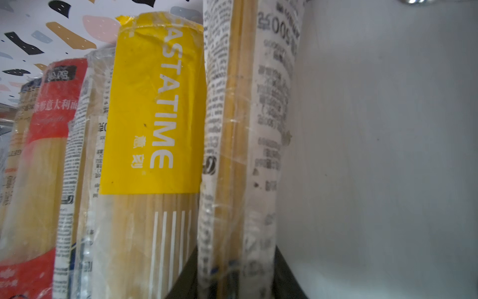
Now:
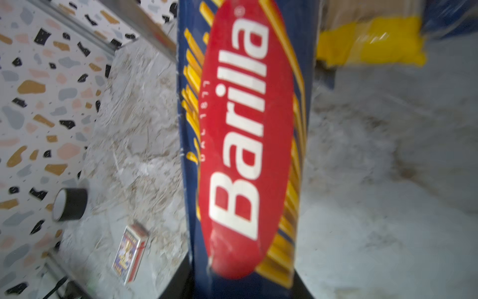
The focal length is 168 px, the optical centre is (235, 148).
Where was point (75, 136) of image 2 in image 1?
out of view
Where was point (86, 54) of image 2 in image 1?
out of view
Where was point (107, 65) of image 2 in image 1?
out of view
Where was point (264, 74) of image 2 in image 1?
moved
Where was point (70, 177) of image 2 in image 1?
out of view
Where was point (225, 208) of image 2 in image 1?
moved
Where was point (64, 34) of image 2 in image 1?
out of view
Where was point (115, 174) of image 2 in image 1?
out of view
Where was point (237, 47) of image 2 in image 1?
moved
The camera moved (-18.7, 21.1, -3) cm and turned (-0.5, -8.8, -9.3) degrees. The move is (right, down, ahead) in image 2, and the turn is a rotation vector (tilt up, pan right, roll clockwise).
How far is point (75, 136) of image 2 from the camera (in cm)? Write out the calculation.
Match in image 1: out of view, so can't triangulate
Depth ≈ 62.4 cm
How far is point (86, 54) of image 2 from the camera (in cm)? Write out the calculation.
Match in image 1: out of view, so can't triangulate
Depth ≈ 64.3 cm
